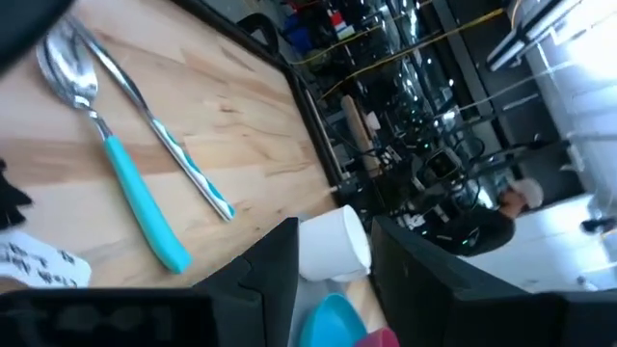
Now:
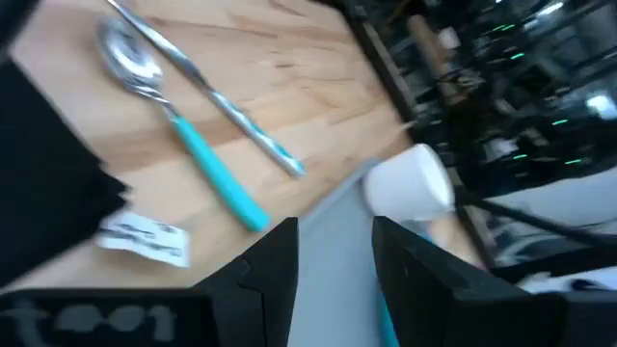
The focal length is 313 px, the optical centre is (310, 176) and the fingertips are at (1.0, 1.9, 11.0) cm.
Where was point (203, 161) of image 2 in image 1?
[129, 186]
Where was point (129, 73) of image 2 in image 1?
[65, 79]
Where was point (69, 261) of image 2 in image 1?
out of view
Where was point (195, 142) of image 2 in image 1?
[122, 164]
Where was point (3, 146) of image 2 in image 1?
out of view
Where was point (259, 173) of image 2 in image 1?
[187, 210]
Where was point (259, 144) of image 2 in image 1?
[193, 180]
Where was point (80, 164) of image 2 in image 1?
out of view
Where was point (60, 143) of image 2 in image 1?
out of view
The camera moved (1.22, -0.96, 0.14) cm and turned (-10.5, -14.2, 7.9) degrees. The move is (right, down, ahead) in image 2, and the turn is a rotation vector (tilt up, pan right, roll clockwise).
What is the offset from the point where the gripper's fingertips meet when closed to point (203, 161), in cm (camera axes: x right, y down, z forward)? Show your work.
Same point in image 1: (129, 186)
Lens distortion: small, but the parallax is too slight for a reliable depth
Estimated depth ≈ 24.5 cm
Right of the camera = (x - centre x) × depth / focal length = (203 - 310) × 24.5 / 313 = -8.4 cm
Down from the camera = (y - centre y) × depth / focal length = (161 - 176) × 24.5 / 313 = -1.2 cm
From the fingertips = (right, down, depth) - fingertips = (-8.4, -1.2, 24.5) - (1.0, 1.9, 11.0) = (-9.4, -3.1, 13.5) cm
Is that point where the fingertips would close? no
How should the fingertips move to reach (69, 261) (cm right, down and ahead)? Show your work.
Same point in image 1: out of view, so can't triangulate
Estimated depth ≈ 16.5 cm
Right of the camera ≈ -12.9 cm
Down from the camera ≈ 4.6 cm
From the fingertips = (right, down, depth) - fingertips = (-12.9, 4.6, 16.5) - (1.0, 1.9, 11.0) = (-13.9, 2.7, 5.5) cm
Is that point where the fingertips would close? no
